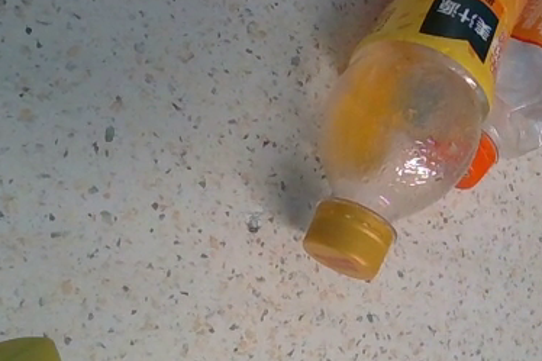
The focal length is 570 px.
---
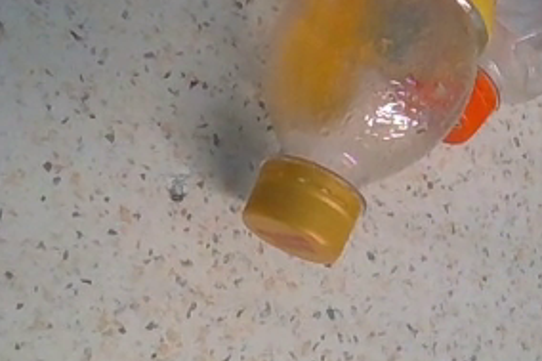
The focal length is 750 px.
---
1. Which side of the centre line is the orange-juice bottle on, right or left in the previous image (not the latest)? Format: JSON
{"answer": "right"}
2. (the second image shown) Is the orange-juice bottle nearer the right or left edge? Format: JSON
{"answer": "right"}
